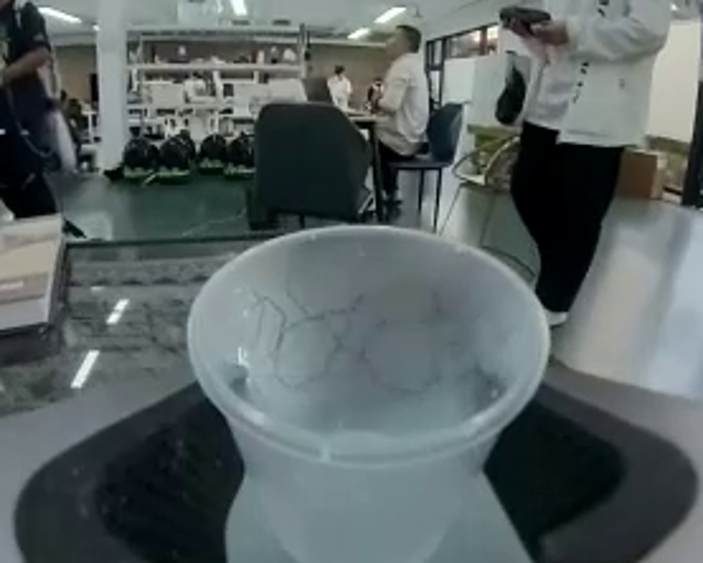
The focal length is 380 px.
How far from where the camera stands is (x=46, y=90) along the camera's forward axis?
4.803 ft

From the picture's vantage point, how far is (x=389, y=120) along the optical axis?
2.204 meters

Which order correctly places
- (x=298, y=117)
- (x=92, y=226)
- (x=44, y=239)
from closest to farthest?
(x=44, y=239)
(x=298, y=117)
(x=92, y=226)

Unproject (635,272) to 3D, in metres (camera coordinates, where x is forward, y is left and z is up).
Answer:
(2.027, -1.695, -0.024)

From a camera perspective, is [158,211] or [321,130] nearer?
[321,130]

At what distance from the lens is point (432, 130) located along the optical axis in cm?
236.9

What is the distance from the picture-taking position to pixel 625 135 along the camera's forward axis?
1.069 metres

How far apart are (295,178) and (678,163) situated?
423.7cm

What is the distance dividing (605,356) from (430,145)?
5.565ft

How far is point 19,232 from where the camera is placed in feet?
1.263

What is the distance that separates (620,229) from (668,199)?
63.44 inches

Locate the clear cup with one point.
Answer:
(364, 371)

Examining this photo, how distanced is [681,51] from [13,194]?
18.649 feet

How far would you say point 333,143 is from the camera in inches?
47.34

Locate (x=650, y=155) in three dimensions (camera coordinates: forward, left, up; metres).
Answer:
(3.296, -3.192, 1.161)

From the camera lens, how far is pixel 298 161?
1270mm

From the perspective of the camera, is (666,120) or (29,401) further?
(666,120)

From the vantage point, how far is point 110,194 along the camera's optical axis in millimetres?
2830
